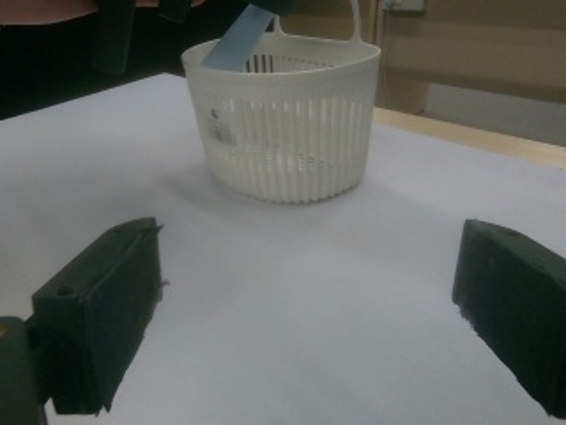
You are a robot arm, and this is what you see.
[INFO] camera-to-surface at (407,176) distance: 33.8 cm
[INFO] nearer the camera, the surface at (175,406) or the surface at (15,62): the surface at (175,406)
[INFO] depth reading for the surface at (257,119): 27.4 cm
[INFO] the surface at (294,215) distance from viewpoint: 29.8 cm
